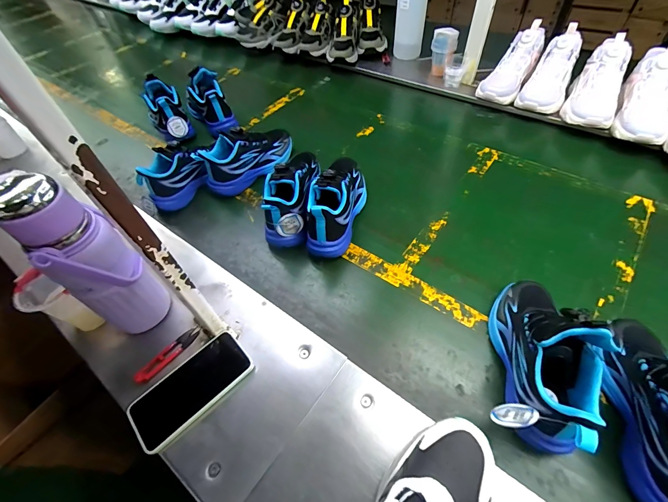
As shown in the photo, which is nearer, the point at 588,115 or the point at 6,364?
the point at 588,115

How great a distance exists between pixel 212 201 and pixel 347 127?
404 mm

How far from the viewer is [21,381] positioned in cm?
92.2

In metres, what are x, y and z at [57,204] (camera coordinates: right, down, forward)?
(-0.291, -0.049, 0.340)

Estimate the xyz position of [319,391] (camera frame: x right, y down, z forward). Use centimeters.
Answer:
(-2.0, 19.2, 44.0)

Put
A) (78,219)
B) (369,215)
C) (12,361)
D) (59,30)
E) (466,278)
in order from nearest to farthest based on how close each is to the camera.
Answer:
1. (78,219)
2. (466,278)
3. (369,215)
4. (12,361)
5. (59,30)

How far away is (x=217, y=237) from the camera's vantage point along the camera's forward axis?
0.668m

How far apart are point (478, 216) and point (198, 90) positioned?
76.9 centimetres

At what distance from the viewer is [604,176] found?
0.820 metres

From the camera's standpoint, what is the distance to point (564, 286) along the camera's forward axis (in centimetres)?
54.0

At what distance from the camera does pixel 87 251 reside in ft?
1.241

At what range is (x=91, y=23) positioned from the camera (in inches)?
75.45

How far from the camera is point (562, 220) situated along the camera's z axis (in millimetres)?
618

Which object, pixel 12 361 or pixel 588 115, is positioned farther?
pixel 12 361

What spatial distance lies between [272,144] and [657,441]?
0.792m

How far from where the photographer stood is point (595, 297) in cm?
52.6

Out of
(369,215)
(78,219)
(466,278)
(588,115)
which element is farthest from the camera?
(588,115)

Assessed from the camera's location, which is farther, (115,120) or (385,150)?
(115,120)

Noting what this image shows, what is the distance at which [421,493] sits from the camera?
0.300m

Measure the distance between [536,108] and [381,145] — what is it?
383mm

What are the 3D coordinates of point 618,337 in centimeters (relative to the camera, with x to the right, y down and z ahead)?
(38.6, 11.7, 43.7)

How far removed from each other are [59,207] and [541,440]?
60.1cm

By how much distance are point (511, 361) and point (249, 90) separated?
1.153m
